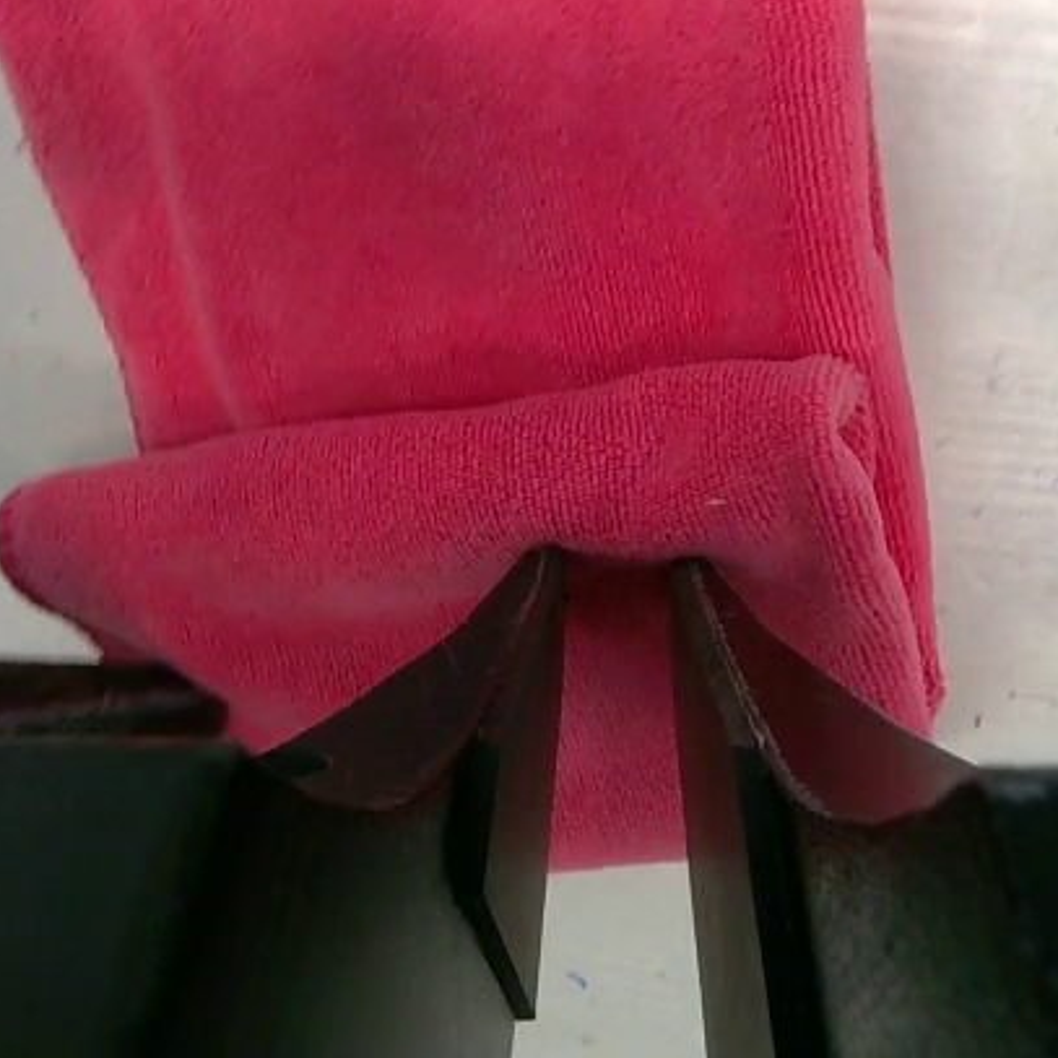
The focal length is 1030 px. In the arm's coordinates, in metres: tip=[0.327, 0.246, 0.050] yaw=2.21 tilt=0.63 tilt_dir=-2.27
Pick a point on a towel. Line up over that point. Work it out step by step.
Towel: pixel (451, 131)
Spot straight below the gripper: (615, 573)
Offset right in the image ≈ -0.029 m
Offset up in the image ≈ 0.064 m
Image right, in the arm's axes = (cos(yaw), sin(yaw)) = (cos(2.21), sin(2.21)) = (-0.597, 0.803)
Image up, in the arm's axes = (-sin(yaw), cos(yaw)) = (-0.803, -0.597)
Move = offset right × image right + offset up × image up = -0.029 × (-0.597, 0.803) + 0.064 × (-0.803, -0.597) = (-0.034, -0.061) m
New position = tip + move = (0.327, 0.246) + (-0.034, -0.061) = (0.293, 0.185) m
Distance to move = √((-0.034)² + (-0.061)²) = 0.070 m
Lined up before moving (within 0.02 m)? 0.070 ≥ 0.02, so no
